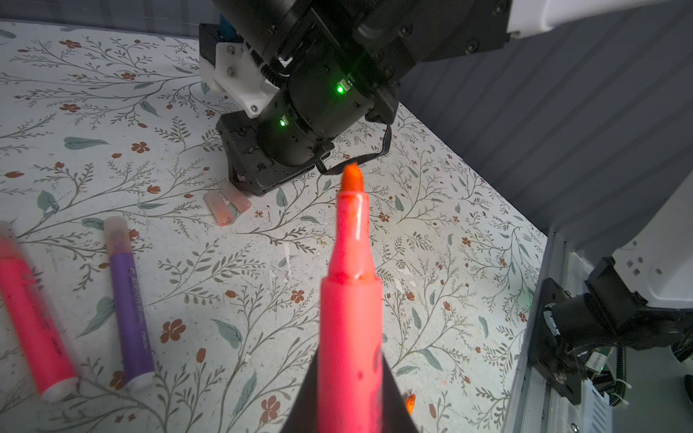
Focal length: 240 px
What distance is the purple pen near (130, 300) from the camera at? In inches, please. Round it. 7in
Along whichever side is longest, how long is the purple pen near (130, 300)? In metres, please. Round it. 0.13m
